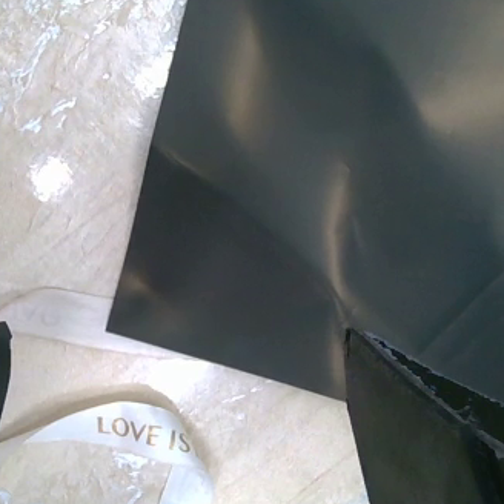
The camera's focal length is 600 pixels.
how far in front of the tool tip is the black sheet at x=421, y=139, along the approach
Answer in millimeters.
149 millimeters
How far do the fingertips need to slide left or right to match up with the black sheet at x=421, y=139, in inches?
4.5 inches right
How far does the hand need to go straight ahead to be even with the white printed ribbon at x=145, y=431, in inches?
1.7 inches
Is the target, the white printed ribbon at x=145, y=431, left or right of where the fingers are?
left
